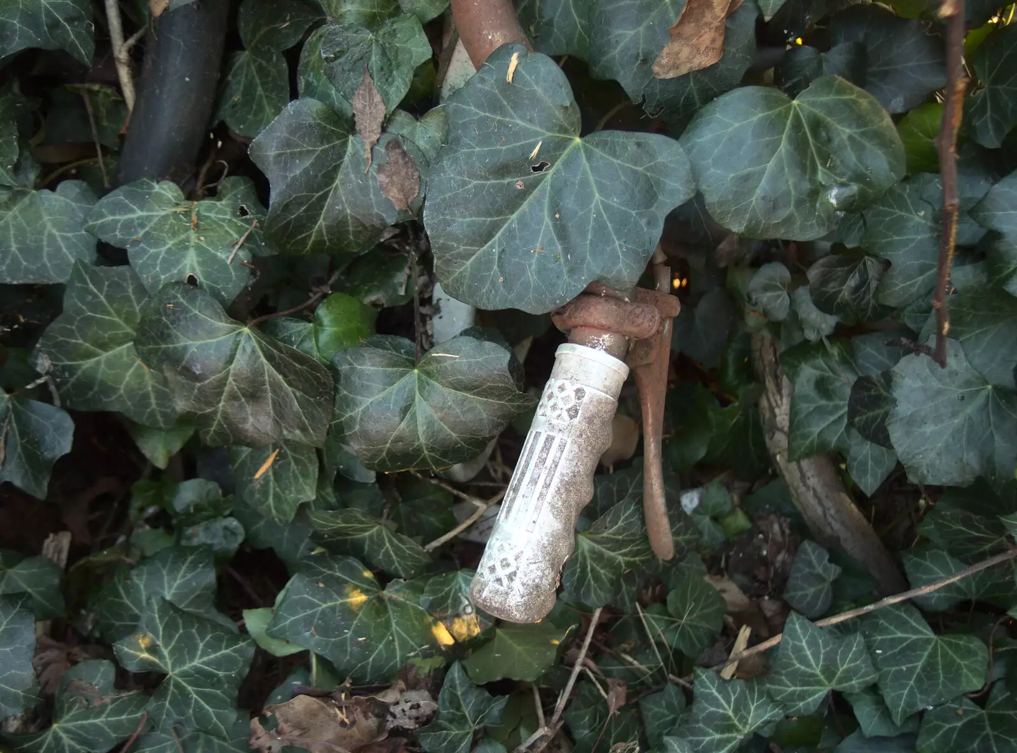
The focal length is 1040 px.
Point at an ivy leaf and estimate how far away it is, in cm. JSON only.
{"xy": [546, 193], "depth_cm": 44.3}
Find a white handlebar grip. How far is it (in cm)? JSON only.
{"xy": [549, 486], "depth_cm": 41.8}
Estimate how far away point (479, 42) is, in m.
0.45
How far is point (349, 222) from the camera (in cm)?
49.0
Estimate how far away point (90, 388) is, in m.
0.53
